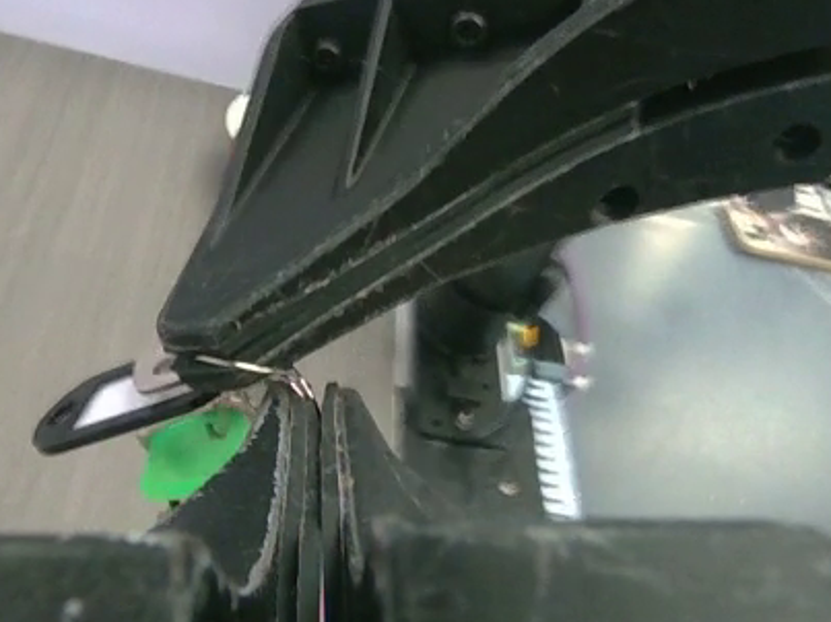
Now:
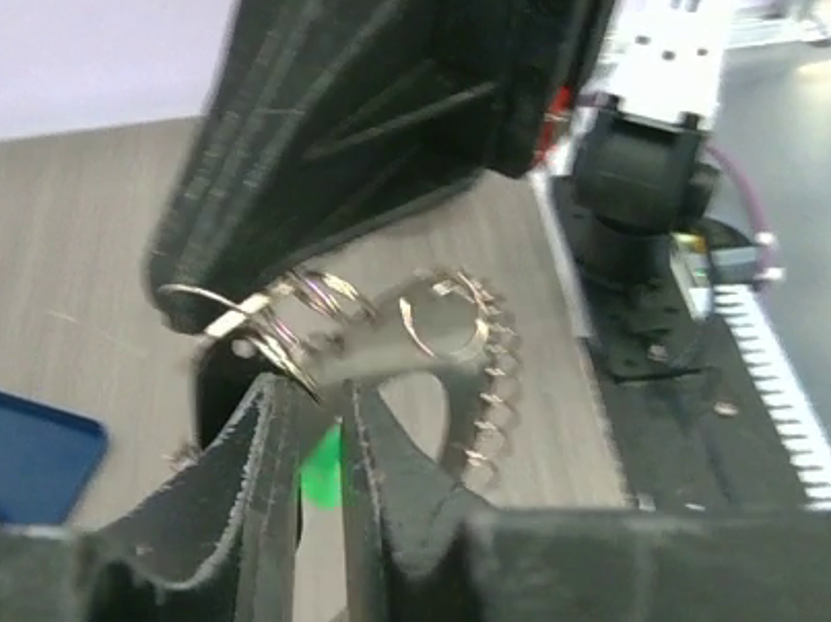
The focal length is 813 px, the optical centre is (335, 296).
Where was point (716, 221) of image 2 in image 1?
[545, 321]
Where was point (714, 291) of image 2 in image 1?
[527, 381]
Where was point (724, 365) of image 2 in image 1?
[517, 449]
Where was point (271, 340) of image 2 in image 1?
moved
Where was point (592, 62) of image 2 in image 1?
moved
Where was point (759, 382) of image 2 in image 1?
[543, 473]
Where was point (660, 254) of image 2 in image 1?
[492, 333]
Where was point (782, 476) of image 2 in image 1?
hidden
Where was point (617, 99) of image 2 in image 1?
hidden
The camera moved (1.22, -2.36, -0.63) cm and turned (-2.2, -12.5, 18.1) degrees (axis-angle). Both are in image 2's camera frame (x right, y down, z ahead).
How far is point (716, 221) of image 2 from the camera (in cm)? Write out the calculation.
Same point in image 1: (545, 321)
Lens distortion: small
With the camera's turn undone = (545, 321) rotated by (2.2, 12.5, -18.1) degrees = (738, 189)
Parallax in y = 189 - 221 = -32 px
Pixels from centre = 189 - 296 = -107 px
Depth = (focal length · move down - pixels from centre · move ahead) / parallax = (813 · (-2.36) - (-107) · (-0.63)) / (-32) = (-1918.68 - 67.41) / (-32) = -1986.09 / (-32) = 62.1 cm
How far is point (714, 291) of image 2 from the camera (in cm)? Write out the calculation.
Same point in image 1: (527, 381)
Lens distortion: small
With the camera's turn undone = (527, 381) rotated by (2.2, 12.5, -18.1) degrees = (738, 257)
Parallax in y = 257 - 291 = -34 px
Pixels from centre = 257 - 296 = -39 px
Depth = (focal length · move down - pixels from centre · move ahead) / parallax = (813 · (-2.36) - (-39) · (-0.63)) / (-34) = (-1918.68 - 24.57) / (-34) = -1943.25 / (-34) = 57.2 cm
